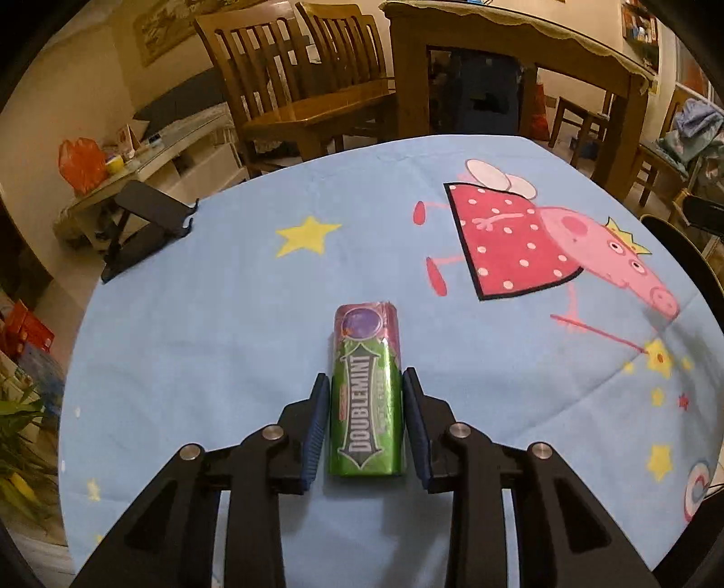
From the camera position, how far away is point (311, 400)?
0.10 metres

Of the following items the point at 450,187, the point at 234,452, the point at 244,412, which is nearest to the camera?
the point at 234,452

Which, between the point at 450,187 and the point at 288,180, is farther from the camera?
the point at 288,180

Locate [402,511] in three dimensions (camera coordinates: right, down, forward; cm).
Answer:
(1.6, 8.5, 9.5)

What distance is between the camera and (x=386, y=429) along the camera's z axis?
0.328ft

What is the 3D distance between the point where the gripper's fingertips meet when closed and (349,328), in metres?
0.03

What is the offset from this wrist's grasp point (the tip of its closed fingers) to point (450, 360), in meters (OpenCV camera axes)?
(0.044, -0.010, 0.005)

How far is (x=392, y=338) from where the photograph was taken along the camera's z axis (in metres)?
0.13

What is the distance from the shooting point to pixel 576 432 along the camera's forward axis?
9.8 centimetres

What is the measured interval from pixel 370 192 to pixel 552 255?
0.16 m

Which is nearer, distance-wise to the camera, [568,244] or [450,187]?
[568,244]

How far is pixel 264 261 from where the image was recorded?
0.20m

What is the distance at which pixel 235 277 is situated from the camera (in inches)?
7.64

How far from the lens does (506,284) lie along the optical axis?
0.520 feet

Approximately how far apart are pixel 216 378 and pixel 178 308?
0.08m

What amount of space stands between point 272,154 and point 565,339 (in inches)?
71.37

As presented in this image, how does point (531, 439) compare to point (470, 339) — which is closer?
point (531, 439)

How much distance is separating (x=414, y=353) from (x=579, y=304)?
11.7 cm

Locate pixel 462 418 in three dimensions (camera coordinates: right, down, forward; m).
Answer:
(0.045, 0.050, 0.117)

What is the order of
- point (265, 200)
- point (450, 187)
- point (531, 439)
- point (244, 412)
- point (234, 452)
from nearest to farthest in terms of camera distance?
point (234, 452) → point (531, 439) → point (244, 412) → point (450, 187) → point (265, 200)

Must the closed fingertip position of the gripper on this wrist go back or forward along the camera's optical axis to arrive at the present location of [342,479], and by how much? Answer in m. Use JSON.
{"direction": "back", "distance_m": 0.023}

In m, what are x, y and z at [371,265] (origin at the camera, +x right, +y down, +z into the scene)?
(0.004, -0.031, 0.182)

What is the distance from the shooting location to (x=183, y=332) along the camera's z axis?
0.553 ft

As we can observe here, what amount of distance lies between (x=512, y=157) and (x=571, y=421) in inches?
12.42

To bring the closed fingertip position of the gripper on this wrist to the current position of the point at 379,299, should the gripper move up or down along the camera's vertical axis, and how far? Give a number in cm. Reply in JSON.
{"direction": "up", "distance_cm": 4.2}

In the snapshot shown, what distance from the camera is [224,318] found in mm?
171

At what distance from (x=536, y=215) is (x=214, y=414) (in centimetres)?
28.3
